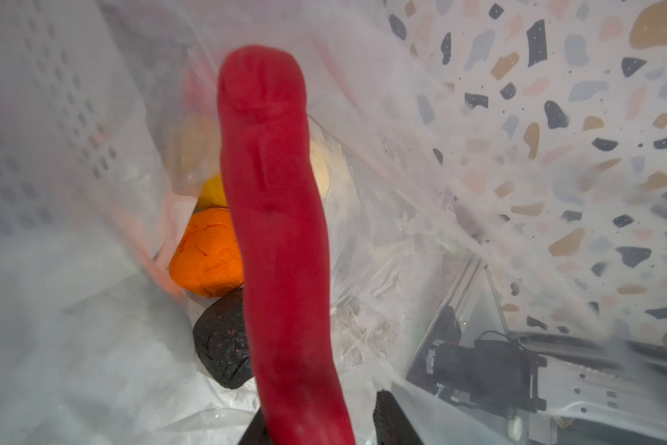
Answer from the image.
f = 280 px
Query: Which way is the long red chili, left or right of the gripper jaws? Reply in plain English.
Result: For alignment with the long red chili, the direction of travel is left.
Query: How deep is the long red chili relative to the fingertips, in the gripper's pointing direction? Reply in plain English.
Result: For the fingertips to be even with the long red chili, the arm must advance 1.2 centimeters.
